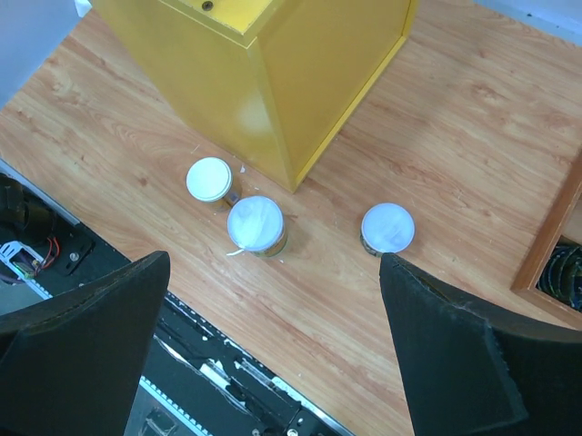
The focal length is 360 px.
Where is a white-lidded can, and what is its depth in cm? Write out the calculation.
Pixel: (255, 224)
Edge pixels: (227, 226), (285, 226)
Size in pixels = 285 - 227 = 58 px
Actual size ≈ 7.7 cm
Distance = focal length * actual size / size in pixels = 360 * 7.7 / 58 = 47.8 cm
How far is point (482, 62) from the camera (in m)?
0.591
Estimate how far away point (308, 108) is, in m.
0.425
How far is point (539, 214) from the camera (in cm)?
51.9
